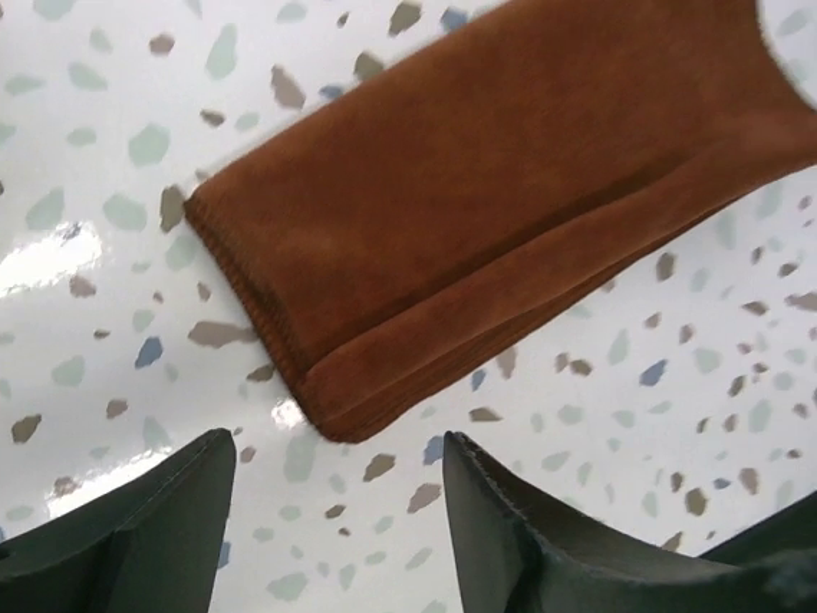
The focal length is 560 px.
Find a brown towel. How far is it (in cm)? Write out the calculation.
Position in the image: (422, 221)
Edges: (431, 46), (585, 295)
Apparent size = sqrt((585 - 431)^2 + (295 - 46)^2) = 293 px
Physical size: about 14.5 cm
Depth = focal length * physical size / apparent size = 560 * 14.5 / 293 = 27.7 cm
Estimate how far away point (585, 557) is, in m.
0.069
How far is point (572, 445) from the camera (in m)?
0.311
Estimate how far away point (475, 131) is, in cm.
26.0
